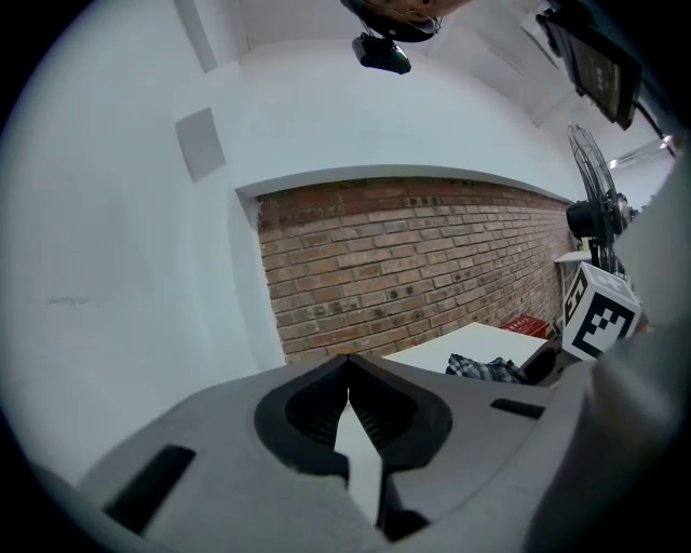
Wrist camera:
the umbrella at (x=486, y=368) z-depth (meters) = 0.165
the spot at (x=476, y=297) depth from viewpoint (meters) = 0.748
nearest pick (the spot at (x=452, y=338), the spot at (x=427, y=339)) = spot at (x=452, y=338)
